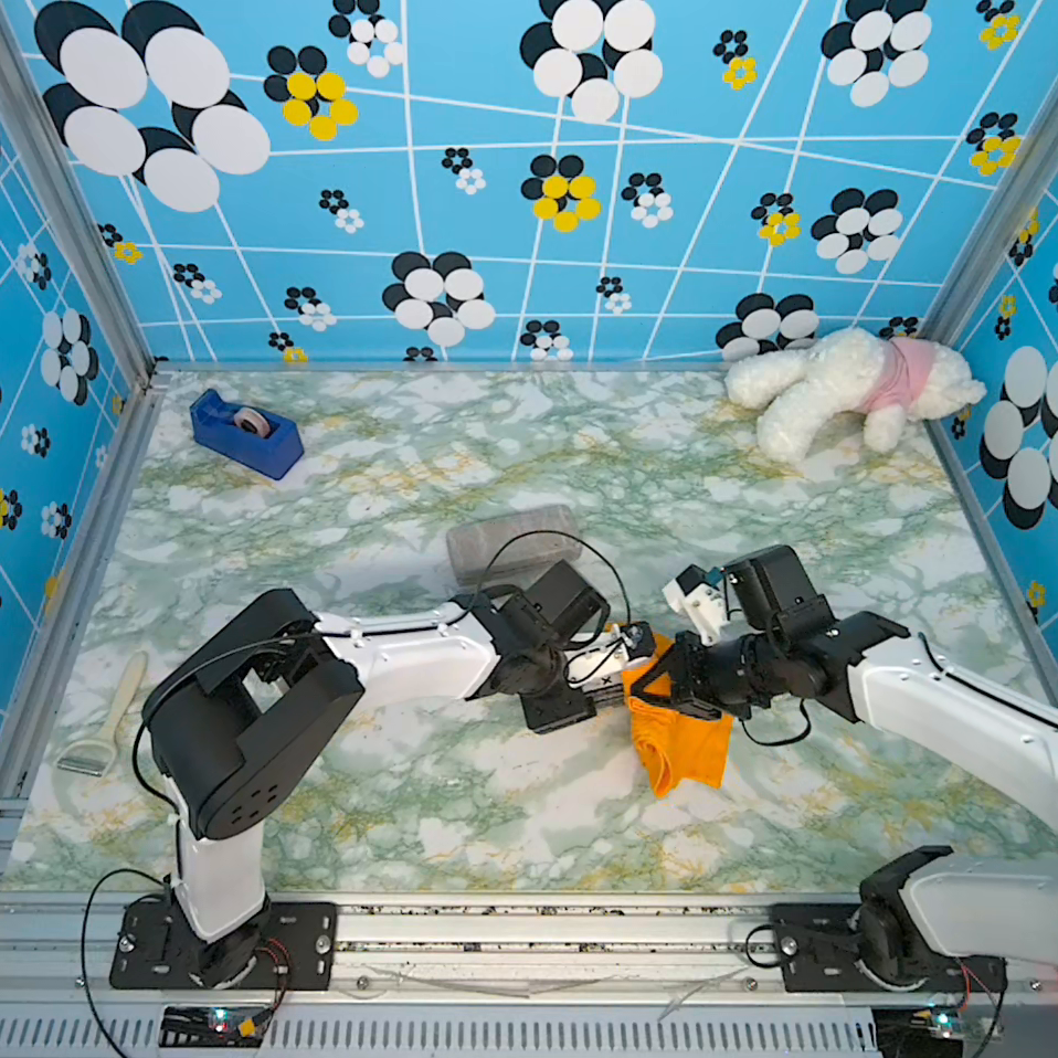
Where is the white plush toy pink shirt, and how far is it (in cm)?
(888, 380), 107.6 cm
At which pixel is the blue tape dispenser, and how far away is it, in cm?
(266, 444), 106.4 cm
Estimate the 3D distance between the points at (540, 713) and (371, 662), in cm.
33.6
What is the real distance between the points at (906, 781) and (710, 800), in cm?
20.7
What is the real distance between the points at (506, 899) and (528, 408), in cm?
63.5
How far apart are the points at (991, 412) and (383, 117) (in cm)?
87.5
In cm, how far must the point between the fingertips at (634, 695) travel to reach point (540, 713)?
10.6
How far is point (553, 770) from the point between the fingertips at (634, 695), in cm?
11.9
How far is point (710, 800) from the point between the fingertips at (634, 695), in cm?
13.4
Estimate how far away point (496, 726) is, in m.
0.888
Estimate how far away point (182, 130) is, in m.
0.978
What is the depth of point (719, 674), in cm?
75.3
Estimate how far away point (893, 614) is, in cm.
97.1
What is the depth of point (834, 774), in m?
0.851
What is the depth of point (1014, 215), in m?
1.021
